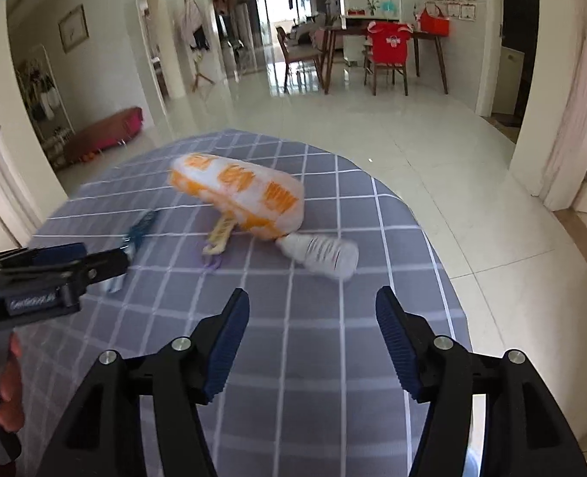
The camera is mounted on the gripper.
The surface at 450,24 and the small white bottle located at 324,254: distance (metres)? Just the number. 3.15
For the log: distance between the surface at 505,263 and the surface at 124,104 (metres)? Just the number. 3.69
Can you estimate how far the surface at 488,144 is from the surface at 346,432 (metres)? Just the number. 2.19
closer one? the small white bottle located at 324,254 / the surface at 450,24 small white bottle located at 324,254
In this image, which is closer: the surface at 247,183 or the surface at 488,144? surface at 247,183
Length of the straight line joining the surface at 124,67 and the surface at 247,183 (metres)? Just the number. 3.21
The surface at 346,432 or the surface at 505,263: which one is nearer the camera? surface at 346,432
